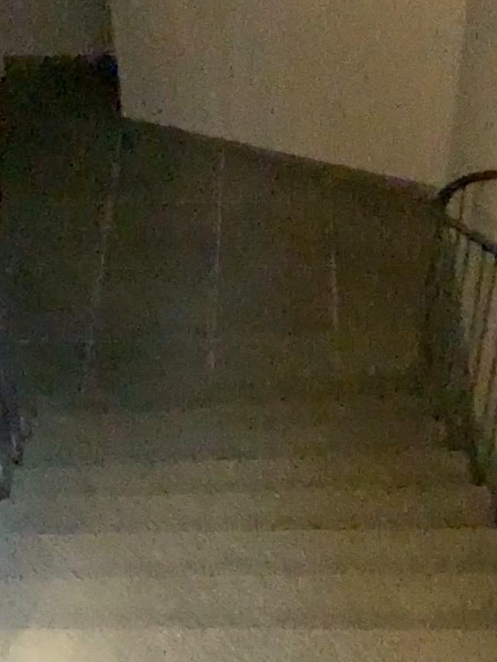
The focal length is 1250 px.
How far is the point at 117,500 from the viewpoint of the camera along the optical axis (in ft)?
13.5

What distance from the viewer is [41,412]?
4.92 m

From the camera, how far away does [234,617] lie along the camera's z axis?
3249 millimetres

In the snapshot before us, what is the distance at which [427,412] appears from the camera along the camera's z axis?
15.9 ft

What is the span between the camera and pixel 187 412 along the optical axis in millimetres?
4937

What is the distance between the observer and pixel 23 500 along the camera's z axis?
4127 millimetres

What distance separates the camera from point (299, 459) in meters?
4.46
